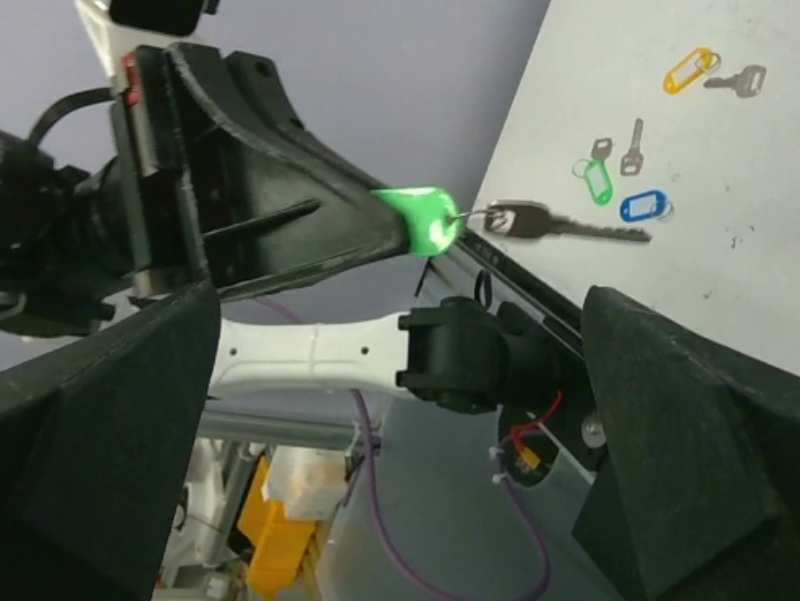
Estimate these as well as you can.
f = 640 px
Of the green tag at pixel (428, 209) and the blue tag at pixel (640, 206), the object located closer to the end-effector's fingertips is the green tag.
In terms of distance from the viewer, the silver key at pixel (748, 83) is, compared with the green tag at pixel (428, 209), farther.
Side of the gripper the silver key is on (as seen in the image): right
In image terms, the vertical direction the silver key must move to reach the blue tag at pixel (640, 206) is down.
